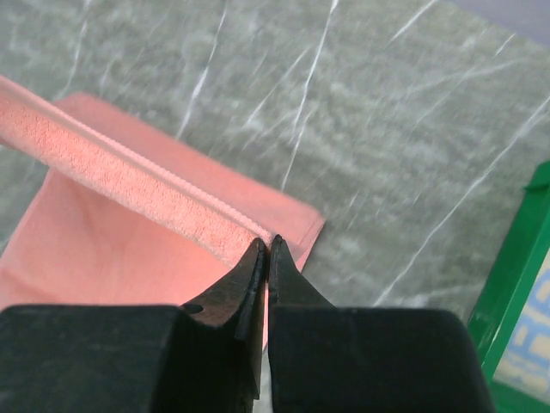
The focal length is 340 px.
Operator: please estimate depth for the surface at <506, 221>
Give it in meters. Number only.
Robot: 0.304
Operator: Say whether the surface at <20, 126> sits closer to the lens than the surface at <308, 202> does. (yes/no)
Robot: Yes.
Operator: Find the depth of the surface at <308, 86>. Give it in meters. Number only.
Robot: 0.320
